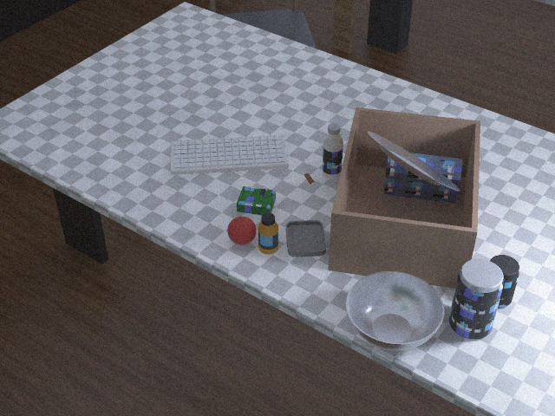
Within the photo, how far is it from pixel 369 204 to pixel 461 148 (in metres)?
0.268

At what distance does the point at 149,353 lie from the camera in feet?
9.286

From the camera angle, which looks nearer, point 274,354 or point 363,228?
point 363,228

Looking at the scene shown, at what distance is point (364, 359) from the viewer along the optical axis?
2808 millimetres

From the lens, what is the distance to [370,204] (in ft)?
6.521

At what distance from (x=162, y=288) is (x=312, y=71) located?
3.536ft

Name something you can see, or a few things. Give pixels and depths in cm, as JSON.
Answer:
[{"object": "bottle", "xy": [268, 234], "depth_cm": 182.0}]

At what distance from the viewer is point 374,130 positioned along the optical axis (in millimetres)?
2025

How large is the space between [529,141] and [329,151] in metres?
0.573

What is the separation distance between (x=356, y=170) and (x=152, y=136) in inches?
22.06

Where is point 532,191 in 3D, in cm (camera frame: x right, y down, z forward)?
(63.1, -4.0, 202.5)

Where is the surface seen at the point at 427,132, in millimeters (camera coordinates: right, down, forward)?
(367, -185, 1997)

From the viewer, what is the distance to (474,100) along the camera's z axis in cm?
400.6

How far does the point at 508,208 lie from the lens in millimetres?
1979

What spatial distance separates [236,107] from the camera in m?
2.309

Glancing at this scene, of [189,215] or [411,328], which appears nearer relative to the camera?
[411,328]

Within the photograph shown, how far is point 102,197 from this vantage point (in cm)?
201.5

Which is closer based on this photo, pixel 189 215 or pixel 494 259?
pixel 494 259
